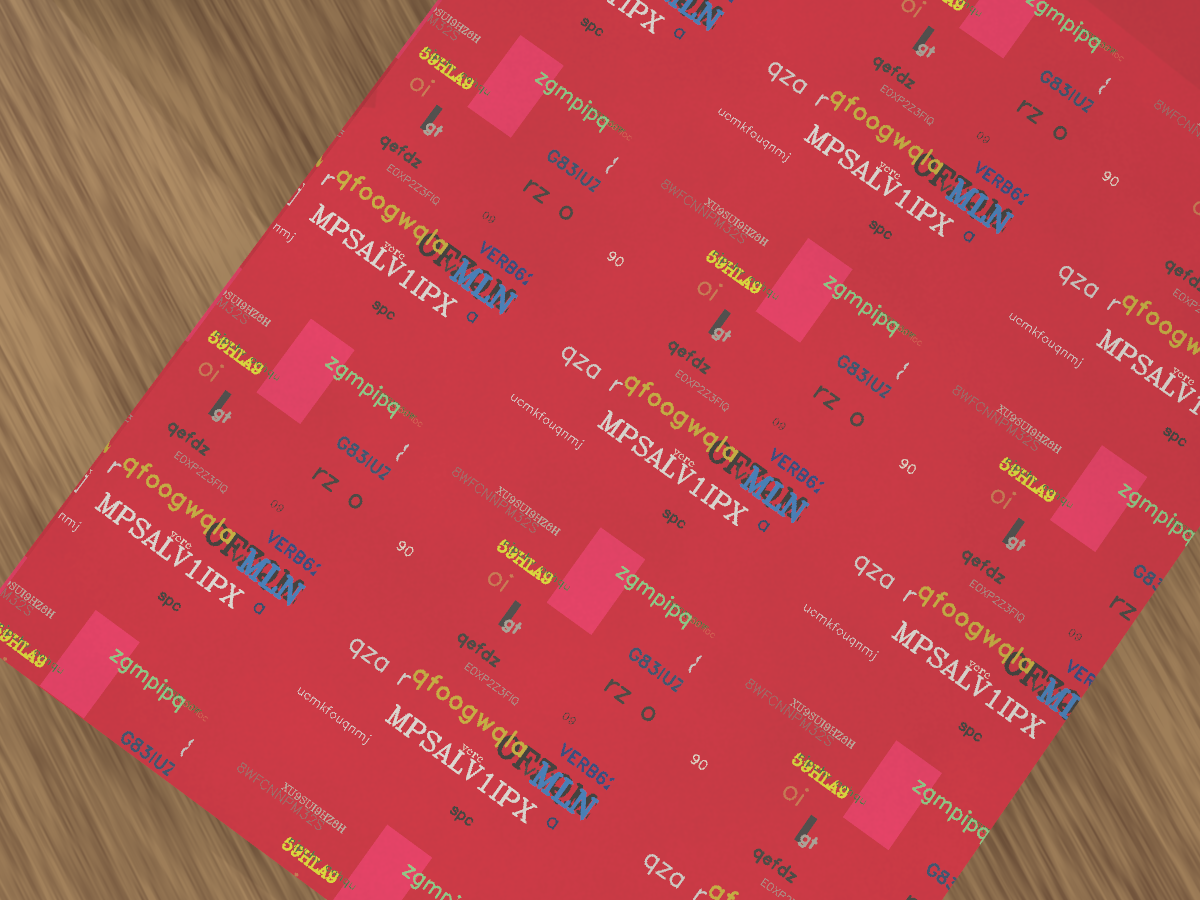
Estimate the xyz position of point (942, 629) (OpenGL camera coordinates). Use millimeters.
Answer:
(60, -31, -223)

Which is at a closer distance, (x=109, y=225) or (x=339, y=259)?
(x=339, y=259)

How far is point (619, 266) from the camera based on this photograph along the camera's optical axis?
0.746ft

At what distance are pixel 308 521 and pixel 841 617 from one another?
95 mm

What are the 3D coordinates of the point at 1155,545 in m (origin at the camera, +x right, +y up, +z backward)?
(0.097, -0.017, -0.224)

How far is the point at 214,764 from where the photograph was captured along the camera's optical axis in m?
0.222

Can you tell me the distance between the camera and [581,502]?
0.225 m

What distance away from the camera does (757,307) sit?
0.744 feet

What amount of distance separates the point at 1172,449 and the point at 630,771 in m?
0.111

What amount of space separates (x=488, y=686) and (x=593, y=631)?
0.068 feet

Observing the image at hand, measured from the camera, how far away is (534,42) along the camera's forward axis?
0.754ft

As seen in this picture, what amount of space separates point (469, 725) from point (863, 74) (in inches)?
5.32

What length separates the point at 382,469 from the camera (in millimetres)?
225

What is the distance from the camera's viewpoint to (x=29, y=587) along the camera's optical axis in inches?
8.82

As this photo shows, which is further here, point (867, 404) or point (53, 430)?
point (53, 430)

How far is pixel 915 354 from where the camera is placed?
0.226 metres

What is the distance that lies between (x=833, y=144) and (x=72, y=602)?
0.515ft

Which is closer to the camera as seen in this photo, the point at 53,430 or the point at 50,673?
the point at 50,673

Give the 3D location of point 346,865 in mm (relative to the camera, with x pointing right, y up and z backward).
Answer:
(-44, -72, -221)

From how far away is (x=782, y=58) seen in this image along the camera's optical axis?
23.0 cm

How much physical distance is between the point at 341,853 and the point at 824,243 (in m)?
0.136
